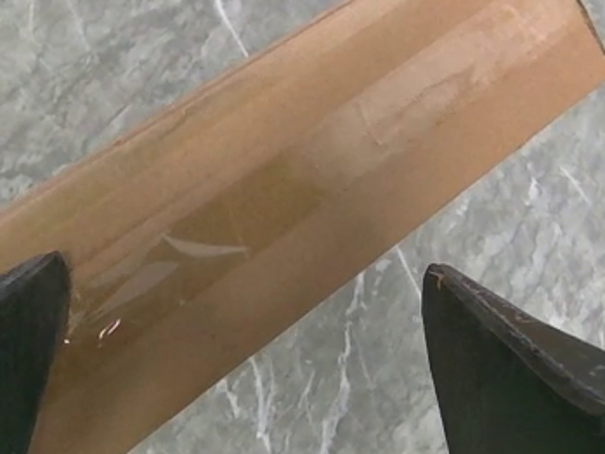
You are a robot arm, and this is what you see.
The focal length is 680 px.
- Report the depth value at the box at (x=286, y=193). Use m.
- 0.164 metres
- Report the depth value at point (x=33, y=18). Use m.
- 0.349 metres
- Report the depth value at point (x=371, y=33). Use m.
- 0.177 metres
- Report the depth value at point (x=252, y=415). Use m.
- 0.338 metres
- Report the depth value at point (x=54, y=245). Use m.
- 0.152 metres
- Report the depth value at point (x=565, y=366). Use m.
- 0.091 metres
